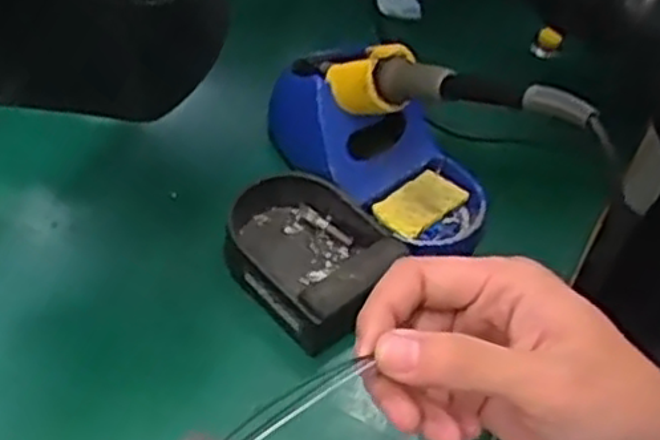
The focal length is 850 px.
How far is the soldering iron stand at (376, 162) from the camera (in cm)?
50.2
